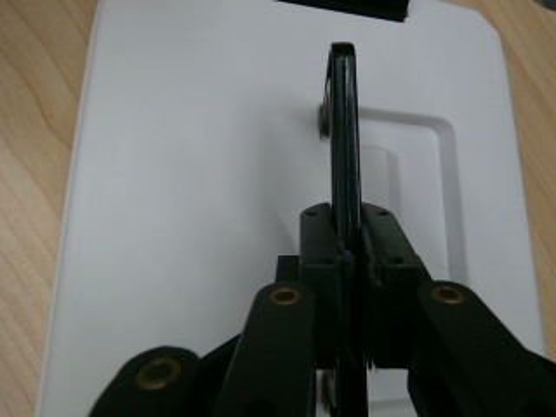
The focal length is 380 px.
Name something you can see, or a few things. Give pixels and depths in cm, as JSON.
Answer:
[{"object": "thin black handle", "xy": [344, 131], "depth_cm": 9.7}, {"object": "lid", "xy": [205, 174], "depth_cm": 16.2}]

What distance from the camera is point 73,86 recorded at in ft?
0.529

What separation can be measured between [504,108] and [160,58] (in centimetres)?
17.1

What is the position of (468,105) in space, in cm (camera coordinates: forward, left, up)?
(18.3, -9.6, 5.2)

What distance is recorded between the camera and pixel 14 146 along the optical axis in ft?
0.502

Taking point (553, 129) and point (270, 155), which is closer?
point (270, 155)

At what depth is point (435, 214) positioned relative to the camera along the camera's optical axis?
17.6 cm

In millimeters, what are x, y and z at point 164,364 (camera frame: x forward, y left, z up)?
(60, 17, -24)

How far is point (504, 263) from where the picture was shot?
6.80 inches

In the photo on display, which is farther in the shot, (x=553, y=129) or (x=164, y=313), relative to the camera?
(x=553, y=129)

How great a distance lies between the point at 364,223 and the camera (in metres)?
0.095

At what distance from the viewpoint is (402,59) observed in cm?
18.6

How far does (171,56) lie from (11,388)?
141 mm

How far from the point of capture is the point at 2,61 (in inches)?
6.25

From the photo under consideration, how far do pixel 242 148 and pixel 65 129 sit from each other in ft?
0.229

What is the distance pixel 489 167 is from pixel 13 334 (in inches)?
8.25

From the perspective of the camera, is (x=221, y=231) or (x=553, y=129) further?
(x=553, y=129)

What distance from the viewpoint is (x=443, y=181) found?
7.03 inches
